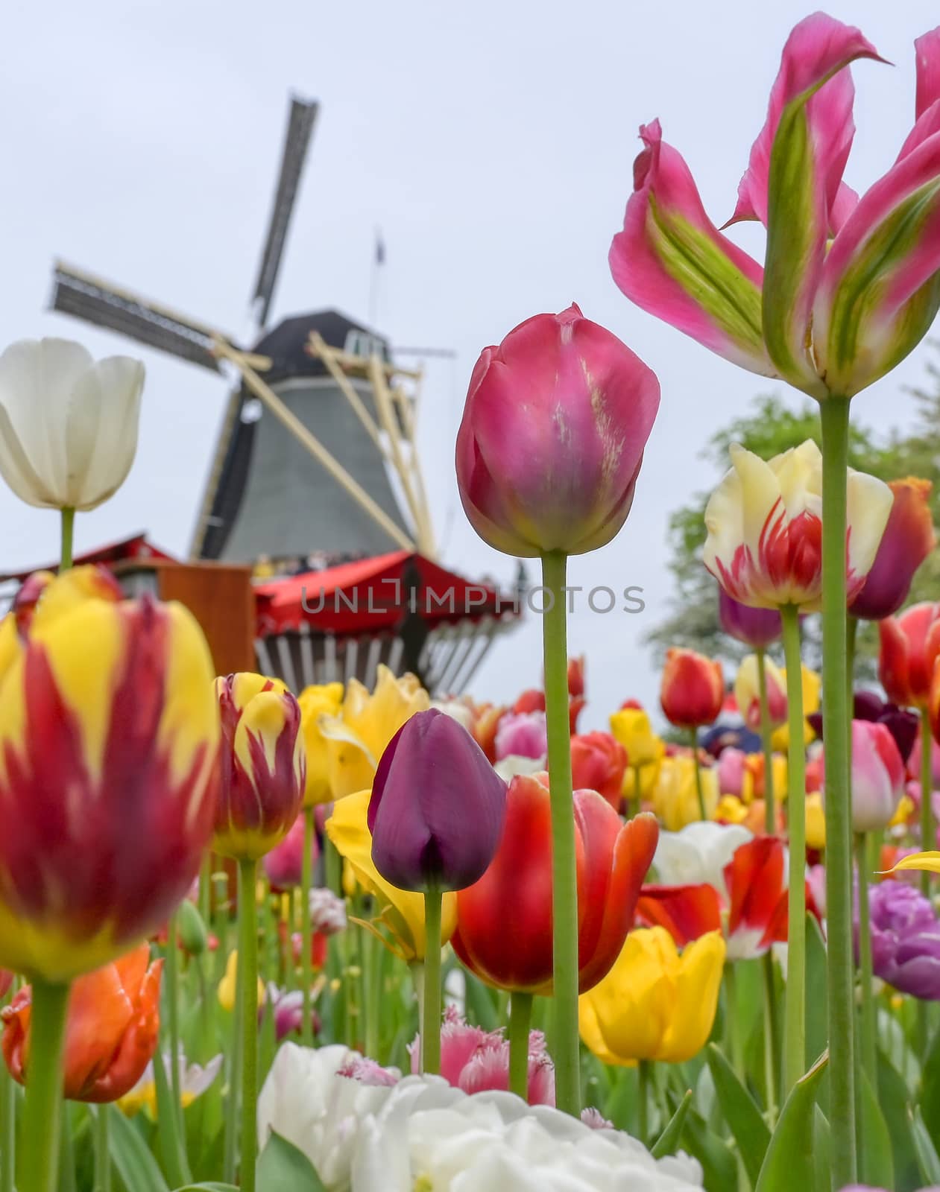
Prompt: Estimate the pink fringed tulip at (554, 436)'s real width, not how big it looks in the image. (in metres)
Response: Approximately 0.047m.

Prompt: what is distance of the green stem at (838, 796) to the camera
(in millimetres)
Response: Approximately 465mm.

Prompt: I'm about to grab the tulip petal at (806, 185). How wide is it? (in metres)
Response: Approximately 0.022m.

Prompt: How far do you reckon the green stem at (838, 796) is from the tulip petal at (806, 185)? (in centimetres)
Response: Approximately 15.6cm.

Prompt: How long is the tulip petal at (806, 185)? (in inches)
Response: Approximately 3.7in.

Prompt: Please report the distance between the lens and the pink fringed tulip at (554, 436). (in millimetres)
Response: Approximately 476mm.

